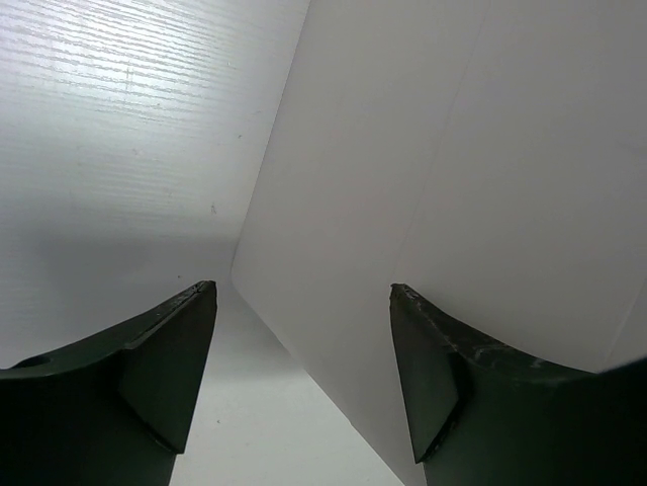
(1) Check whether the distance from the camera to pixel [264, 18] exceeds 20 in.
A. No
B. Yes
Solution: A
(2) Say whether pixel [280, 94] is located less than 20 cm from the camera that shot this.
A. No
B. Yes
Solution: A
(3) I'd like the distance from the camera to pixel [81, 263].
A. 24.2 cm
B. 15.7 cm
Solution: A
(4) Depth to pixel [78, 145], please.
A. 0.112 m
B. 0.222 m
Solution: B
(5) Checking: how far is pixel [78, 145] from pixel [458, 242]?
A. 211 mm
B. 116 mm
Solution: A
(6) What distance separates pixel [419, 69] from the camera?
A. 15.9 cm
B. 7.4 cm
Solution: A
